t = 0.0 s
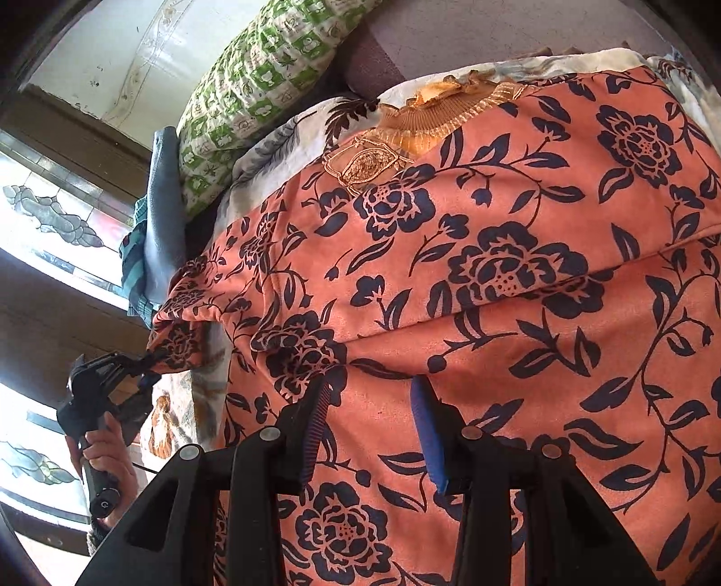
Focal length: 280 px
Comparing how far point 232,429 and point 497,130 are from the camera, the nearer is point 497,130.
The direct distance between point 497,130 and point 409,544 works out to 26.5 cm.
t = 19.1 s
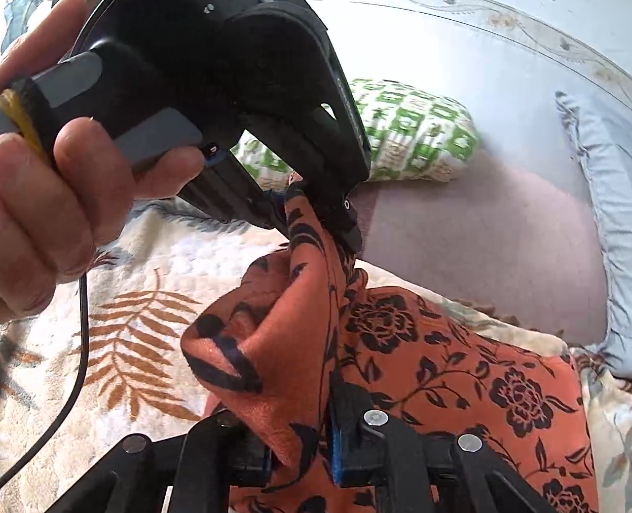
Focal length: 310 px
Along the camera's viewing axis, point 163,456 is 6.1 cm out.
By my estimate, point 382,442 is 6.9 cm from the camera.
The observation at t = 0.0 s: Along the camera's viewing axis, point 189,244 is 44.4 cm out.
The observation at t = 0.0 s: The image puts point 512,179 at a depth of 14.3 cm.
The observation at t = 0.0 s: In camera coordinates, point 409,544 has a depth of 10.8 cm.
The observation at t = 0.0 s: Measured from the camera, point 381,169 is 21.9 cm away.
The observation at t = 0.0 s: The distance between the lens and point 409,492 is 12.7 cm.
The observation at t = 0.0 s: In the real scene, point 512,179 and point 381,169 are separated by 11.5 cm, point to point.
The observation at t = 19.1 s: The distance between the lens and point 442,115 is 35.8 cm.
